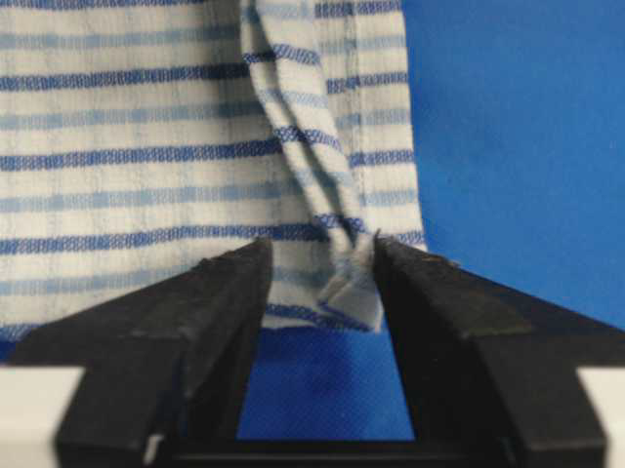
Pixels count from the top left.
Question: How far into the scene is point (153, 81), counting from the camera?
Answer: Roughly 20.7 cm.

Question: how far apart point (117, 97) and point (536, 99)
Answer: Just about 14.1 cm.

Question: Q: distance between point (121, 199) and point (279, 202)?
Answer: It comes to 5.0 cm.

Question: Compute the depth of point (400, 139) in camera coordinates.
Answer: I'd estimate 19.3 cm.

